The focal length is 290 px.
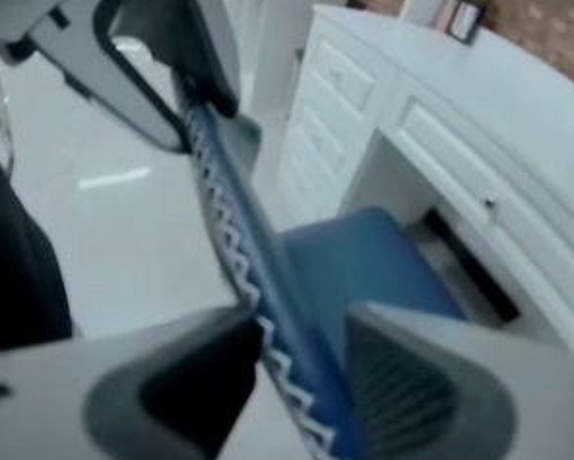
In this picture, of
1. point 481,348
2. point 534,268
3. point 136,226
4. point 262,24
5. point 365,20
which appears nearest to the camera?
point 481,348

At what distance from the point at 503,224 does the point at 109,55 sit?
0.55 m

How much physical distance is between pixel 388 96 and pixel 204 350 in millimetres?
628

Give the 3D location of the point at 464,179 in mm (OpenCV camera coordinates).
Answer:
(320, -80, 464)

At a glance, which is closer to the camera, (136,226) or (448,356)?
(448,356)

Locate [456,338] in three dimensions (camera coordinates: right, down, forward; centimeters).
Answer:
(4.7, 3.2, 7.5)

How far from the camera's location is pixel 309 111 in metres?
0.87

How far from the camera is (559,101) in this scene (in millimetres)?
608

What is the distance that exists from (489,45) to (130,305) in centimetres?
148.4

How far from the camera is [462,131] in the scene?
436mm

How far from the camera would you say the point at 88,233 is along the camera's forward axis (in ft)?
3.18

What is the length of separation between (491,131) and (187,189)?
1080 mm

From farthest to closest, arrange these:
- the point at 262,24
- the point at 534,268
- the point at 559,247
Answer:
1. the point at 262,24
2. the point at 534,268
3. the point at 559,247

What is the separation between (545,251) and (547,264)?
0.02 meters

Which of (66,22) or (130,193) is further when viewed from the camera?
(130,193)

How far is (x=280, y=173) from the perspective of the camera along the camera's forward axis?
119.2 centimetres

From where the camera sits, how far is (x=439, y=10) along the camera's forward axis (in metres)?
0.80

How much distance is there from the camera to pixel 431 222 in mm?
1295

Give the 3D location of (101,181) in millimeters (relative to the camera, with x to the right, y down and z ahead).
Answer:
(-779, -175, 1096)

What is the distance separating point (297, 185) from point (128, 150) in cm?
80.7

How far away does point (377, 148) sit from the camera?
0.67 meters

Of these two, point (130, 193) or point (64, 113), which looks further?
point (64, 113)

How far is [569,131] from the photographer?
469mm
